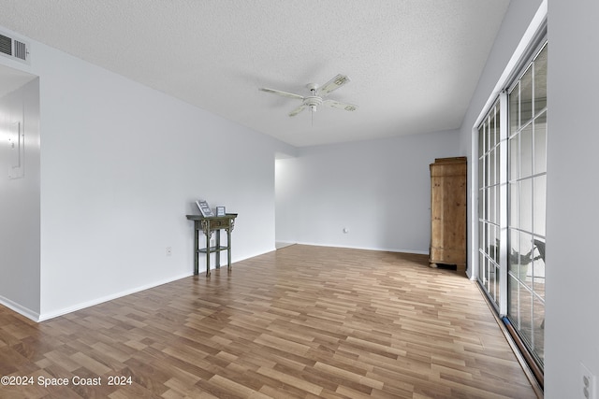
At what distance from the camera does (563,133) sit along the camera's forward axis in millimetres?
1088

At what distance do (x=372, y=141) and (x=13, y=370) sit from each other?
6142 mm

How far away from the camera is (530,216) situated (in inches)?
69.8

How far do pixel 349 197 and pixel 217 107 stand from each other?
11.9ft

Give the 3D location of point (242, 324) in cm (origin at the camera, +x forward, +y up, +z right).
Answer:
(231, -112, -50)

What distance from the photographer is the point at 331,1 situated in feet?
6.13

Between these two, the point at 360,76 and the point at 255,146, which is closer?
the point at 360,76

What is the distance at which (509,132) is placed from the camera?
2268 millimetres

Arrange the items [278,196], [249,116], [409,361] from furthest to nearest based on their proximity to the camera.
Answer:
[278,196]
[249,116]
[409,361]

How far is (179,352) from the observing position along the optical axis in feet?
6.18

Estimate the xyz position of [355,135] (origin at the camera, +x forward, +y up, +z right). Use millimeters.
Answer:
(5633, 1403, 1210)

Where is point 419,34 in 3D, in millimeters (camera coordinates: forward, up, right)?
(2215, 1415, 1028)

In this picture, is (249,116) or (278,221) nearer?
(249,116)

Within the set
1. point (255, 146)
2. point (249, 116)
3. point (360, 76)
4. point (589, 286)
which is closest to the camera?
point (589, 286)

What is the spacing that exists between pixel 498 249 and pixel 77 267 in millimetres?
4198

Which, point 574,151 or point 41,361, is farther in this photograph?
point 41,361

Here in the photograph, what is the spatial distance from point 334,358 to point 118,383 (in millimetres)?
1367

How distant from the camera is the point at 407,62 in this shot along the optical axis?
265 cm

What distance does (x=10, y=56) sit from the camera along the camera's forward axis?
221 centimetres

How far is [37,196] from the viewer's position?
2410 millimetres

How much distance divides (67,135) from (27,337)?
183cm

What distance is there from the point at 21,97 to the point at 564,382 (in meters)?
4.59

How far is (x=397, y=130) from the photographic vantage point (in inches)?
208
